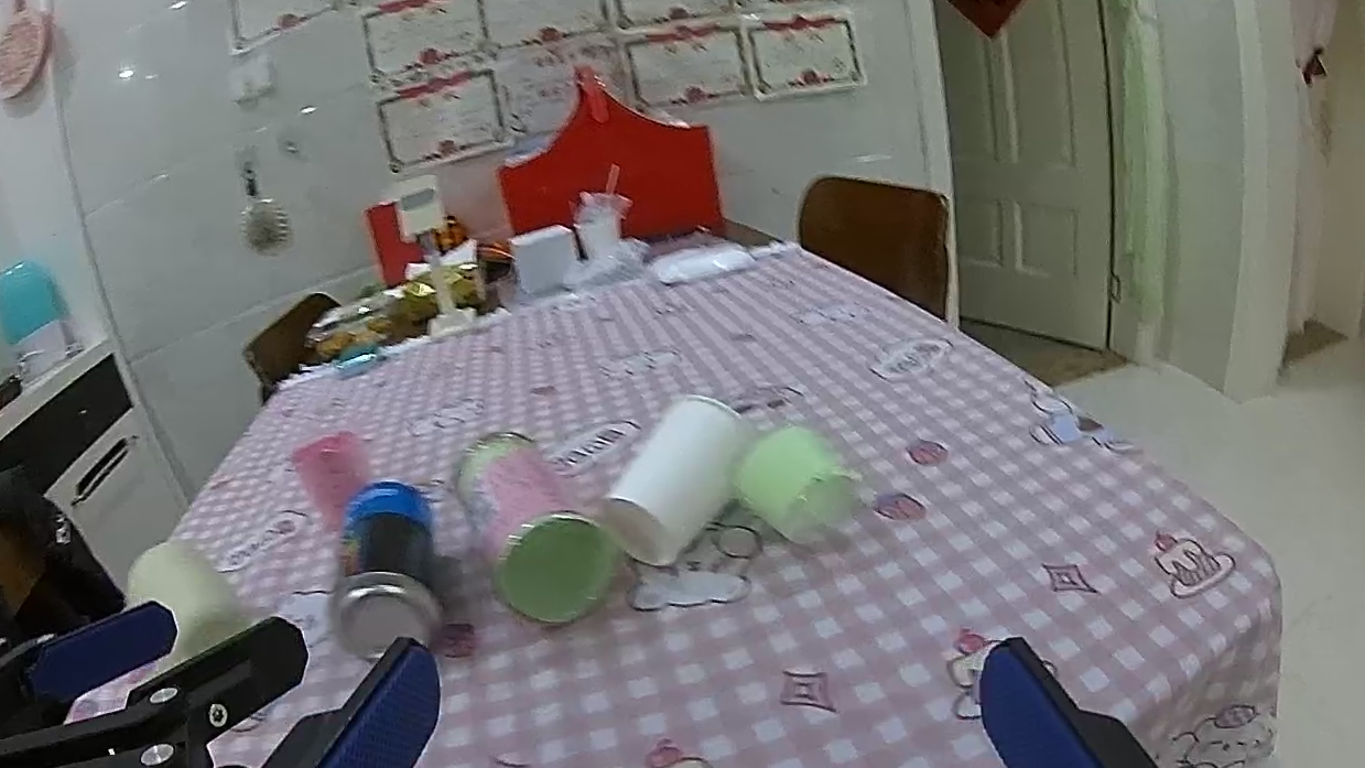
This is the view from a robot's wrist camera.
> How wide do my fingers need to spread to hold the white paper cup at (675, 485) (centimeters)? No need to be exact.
6 centimeters
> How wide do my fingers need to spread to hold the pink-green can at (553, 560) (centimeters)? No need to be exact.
6 centimeters
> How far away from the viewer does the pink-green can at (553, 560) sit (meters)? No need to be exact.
0.35 meters
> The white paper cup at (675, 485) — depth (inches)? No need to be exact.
15 inches
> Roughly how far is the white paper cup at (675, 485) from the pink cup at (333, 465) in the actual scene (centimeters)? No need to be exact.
28 centimeters
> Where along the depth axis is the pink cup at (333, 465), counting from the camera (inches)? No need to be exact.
18 inches
